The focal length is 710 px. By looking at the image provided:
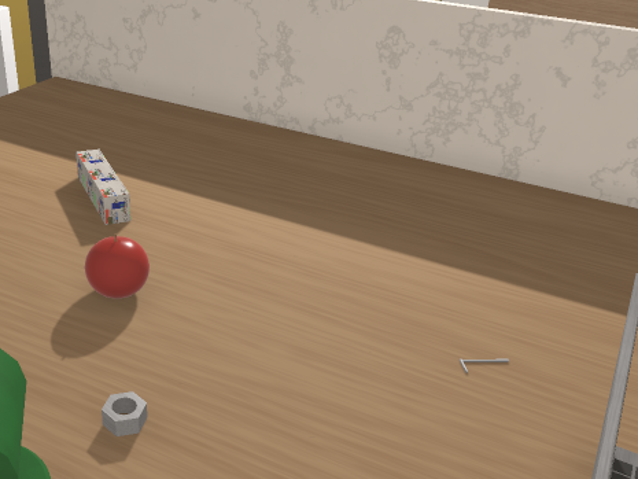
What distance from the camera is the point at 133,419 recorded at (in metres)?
0.659

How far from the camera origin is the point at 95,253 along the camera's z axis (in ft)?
2.715

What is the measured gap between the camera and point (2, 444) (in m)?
0.470

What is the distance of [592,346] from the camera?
885 mm

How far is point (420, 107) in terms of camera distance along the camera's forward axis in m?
1.311

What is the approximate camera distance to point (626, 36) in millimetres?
1150

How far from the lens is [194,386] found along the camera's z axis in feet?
2.422
